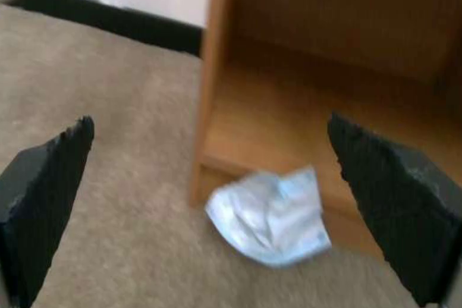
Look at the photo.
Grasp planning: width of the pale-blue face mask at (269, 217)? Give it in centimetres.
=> 12.1
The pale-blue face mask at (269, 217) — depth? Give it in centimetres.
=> 34.6
